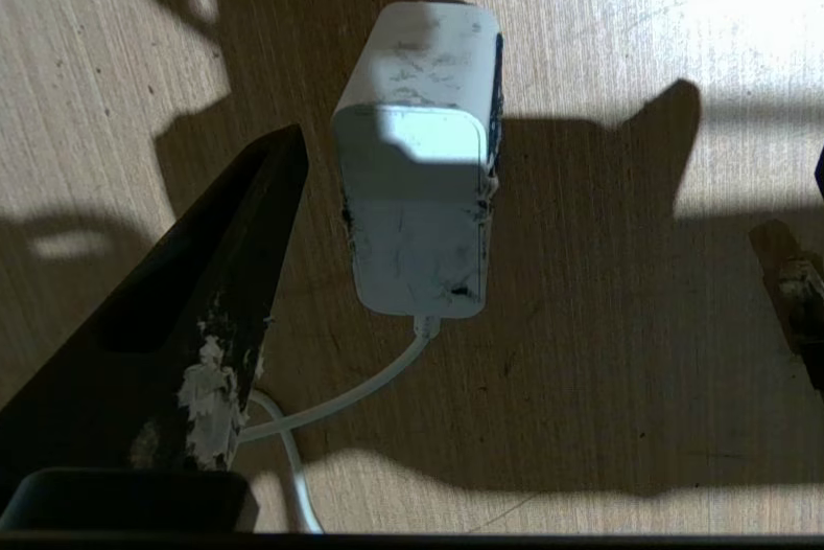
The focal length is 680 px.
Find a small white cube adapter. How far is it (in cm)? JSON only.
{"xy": [418, 175], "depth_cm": 12.4}
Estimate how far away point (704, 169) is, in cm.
18.2
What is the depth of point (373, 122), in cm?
11.9
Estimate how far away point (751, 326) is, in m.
0.201
